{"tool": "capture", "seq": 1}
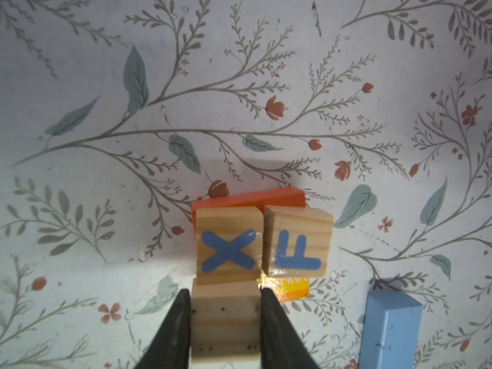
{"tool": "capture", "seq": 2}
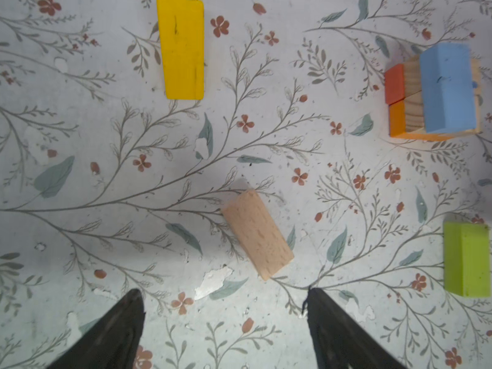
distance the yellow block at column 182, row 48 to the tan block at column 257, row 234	13.5 cm
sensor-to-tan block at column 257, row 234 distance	15.5 cm
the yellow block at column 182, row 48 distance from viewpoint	13.8 cm
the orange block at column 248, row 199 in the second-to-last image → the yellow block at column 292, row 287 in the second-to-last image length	5.5 cm
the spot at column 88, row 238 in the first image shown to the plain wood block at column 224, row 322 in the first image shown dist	8.1 cm
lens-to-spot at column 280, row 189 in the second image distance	17.7 cm
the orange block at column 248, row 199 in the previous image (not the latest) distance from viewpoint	10.9 cm
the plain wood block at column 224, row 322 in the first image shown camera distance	8.3 cm
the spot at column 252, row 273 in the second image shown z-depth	16.8 cm
